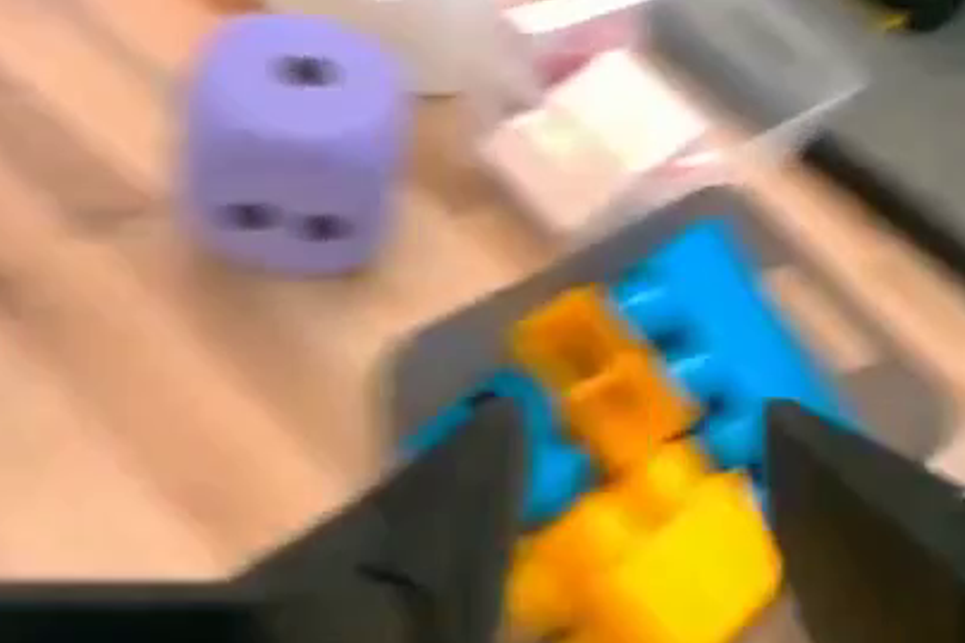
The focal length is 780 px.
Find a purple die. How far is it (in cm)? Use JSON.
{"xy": [297, 115], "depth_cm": 28.2}
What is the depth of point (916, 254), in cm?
46.5
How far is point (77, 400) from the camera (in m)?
0.280
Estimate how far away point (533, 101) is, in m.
0.361
